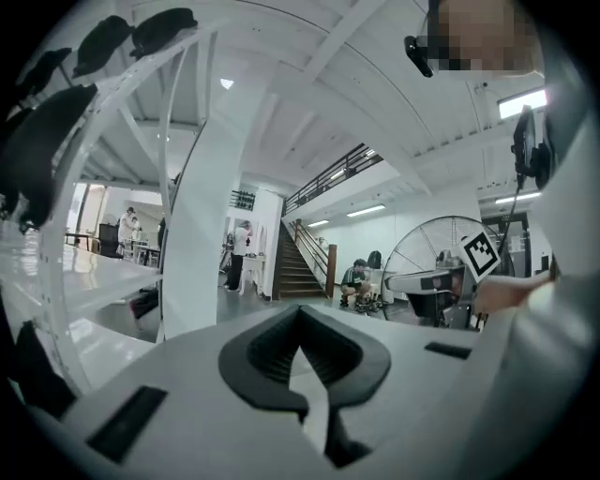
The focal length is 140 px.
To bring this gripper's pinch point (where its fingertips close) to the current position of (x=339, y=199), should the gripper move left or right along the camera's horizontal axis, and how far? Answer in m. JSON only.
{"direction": "right", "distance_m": 1.054}

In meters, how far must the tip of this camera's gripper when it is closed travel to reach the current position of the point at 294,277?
3.554

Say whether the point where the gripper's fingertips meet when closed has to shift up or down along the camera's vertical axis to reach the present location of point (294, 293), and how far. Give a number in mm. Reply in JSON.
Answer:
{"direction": "down", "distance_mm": 1196}

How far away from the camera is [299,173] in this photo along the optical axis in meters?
7.411

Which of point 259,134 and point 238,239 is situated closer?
point 238,239

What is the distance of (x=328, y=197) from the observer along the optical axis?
12.643 feet

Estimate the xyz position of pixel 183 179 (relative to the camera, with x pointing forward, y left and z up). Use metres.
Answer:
(0.484, 0.493, 0.251)

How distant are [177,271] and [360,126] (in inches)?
77.89

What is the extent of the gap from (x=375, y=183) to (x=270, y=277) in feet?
9.049

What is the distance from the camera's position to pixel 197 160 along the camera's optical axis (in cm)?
51.2

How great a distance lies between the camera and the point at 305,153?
6122 millimetres

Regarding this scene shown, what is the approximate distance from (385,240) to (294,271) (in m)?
2.581

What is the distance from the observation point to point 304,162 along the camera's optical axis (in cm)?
688.2

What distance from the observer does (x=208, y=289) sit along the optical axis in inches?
21.05

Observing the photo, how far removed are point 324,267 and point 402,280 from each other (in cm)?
386.0

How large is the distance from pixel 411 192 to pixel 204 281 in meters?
4.123

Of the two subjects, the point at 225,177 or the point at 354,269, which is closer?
the point at 225,177

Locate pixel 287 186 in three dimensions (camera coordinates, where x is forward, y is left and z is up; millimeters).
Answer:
(7706, 595, 2931)

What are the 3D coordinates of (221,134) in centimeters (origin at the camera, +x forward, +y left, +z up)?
(56.4, 38.1, 51.9)

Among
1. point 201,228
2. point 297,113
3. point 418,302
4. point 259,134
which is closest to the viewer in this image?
point 418,302

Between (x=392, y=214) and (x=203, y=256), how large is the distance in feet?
13.370

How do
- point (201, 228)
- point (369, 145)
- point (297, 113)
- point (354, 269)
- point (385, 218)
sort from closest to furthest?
point (201, 228), point (369, 145), point (354, 269), point (385, 218), point (297, 113)

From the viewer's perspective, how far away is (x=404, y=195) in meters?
3.014

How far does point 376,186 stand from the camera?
2477mm

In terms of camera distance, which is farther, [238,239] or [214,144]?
[238,239]

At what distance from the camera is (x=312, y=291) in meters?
3.234

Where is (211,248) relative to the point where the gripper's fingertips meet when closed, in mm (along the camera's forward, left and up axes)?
(441, 379, 5)
